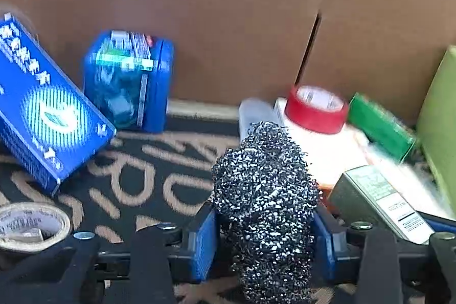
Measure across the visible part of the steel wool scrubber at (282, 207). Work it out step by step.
Real span ≈ 3.5 cm
Endpoints: (221, 226), (319, 196)
Span in pixels = sqrt((319 - 221)^2 + (226 - 196)^2) = 102 px
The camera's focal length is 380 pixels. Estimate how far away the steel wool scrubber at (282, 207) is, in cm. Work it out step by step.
Depth = focal length * real span / span in pixels = 380 * 3.5 / 102 = 13.0 cm
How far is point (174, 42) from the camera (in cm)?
28.3
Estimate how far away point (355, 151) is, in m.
0.27
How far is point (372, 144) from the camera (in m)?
0.30
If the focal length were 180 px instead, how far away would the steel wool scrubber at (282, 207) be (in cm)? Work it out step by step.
Depth = focal length * real span / span in pixels = 180 * 3.5 / 102 = 6.2 cm
